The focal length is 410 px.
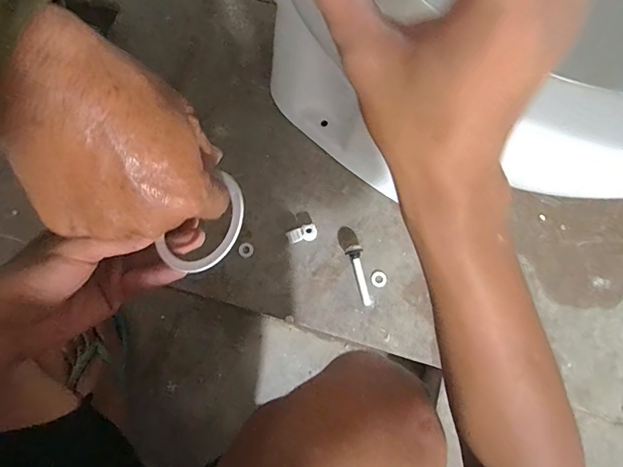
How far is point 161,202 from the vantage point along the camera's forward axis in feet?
0.70

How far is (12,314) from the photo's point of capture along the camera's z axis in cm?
24.0

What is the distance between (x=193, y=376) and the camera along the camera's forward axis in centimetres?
63.3

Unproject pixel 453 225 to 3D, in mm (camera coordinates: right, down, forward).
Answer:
(68, -4, 201)

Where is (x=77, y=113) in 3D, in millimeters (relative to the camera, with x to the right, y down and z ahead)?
(-104, -53, 180)

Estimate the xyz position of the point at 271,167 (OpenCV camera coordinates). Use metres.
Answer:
(-0.061, -0.099, 0.619)

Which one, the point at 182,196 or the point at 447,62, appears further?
the point at 182,196

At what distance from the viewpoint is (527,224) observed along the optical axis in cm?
60.1

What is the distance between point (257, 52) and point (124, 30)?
0.703 ft

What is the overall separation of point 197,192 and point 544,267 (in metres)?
0.53

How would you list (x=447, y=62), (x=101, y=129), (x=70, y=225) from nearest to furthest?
1. (x=447, y=62)
2. (x=101, y=129)
3. (x=70, y=225)

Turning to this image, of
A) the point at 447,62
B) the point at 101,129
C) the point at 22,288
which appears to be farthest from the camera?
the point at 22,288

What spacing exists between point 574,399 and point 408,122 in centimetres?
53.4

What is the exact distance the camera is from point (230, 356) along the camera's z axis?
638 millimetres

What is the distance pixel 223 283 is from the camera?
580 mm

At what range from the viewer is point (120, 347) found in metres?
0.62

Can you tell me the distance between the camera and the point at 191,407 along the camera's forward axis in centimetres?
62.3

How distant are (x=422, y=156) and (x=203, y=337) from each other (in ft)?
1.81

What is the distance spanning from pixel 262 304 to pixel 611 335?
1.526 ft

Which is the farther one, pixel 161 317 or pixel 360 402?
pixel 161 317

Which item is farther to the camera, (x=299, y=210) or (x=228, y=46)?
(x=228, y=46)

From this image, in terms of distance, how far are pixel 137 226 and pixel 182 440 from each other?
506mm

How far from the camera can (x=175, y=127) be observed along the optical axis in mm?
208
